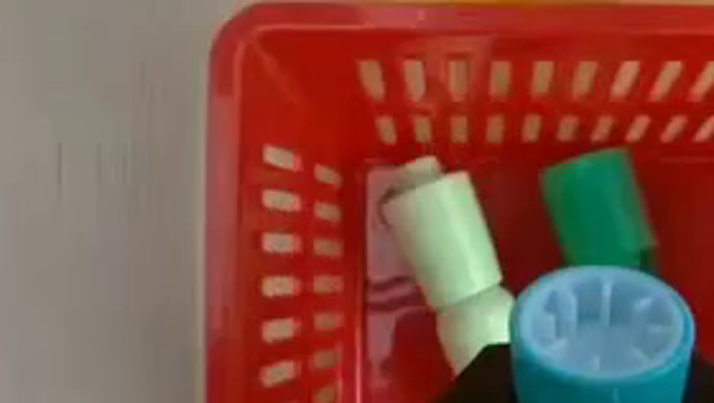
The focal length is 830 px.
Input: Pick the farther one: the point at (503,42) or the point at (432,126).
Output: point at (432,126)
Input: How far from the point at (503,42) is the point at (646,363) in centimeters? Just the number.
Output: 6.2
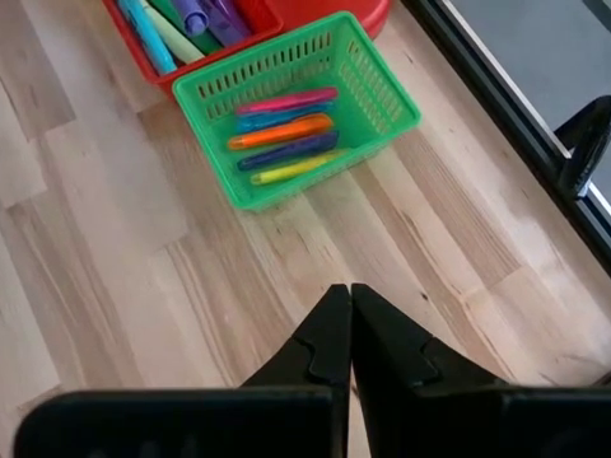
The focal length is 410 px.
Input: How far from the point at (157,251) is the point at (540,97) in centimeters? Just the number.
Output: 148.0
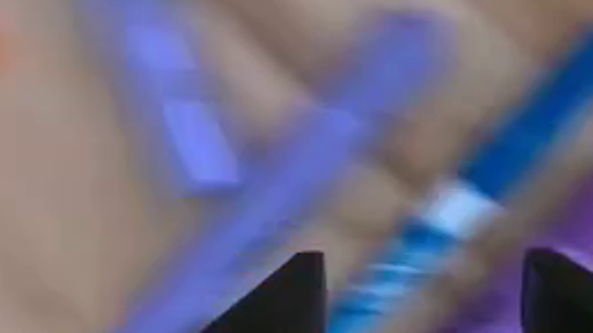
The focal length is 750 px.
Input: How far from the point at (157,237) is the point at (116,205) in centimeters? Just the number.
Output: 1.5
